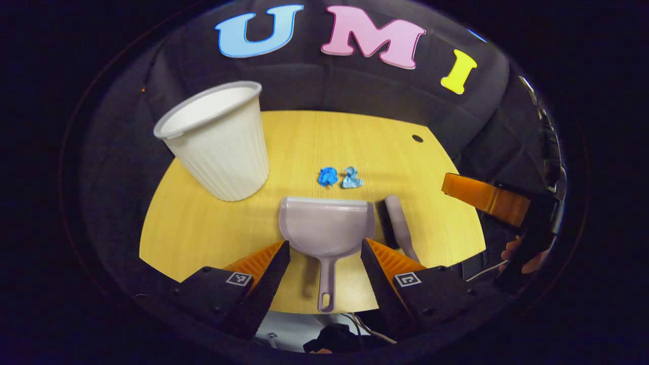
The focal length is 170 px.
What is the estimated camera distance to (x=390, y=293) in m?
0.063

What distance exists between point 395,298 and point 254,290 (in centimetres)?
7.2

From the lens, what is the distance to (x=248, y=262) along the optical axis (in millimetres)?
91

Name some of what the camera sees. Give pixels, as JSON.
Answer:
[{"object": "wooden desktop", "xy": [202, 223]}, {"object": "white ribbed bin", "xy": [218, 142]}, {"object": "matching small broom", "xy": [401, 225]}, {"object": "pale lilac dustpan", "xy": [325, 228]}]

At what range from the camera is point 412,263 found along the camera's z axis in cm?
8.7

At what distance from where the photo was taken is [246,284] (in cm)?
6.1

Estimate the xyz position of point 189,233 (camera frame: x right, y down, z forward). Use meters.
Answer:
(-0.242, 0.099, 0.204)

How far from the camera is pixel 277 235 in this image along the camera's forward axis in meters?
0.226

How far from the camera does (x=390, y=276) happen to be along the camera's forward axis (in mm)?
78

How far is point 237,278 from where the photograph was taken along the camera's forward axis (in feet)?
0.213

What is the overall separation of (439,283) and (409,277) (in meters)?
0.019

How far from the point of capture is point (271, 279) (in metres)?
0.091

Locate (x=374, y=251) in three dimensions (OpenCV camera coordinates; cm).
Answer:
(4.0, 5.9, 11.3)

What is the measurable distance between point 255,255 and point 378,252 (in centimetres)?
9.4
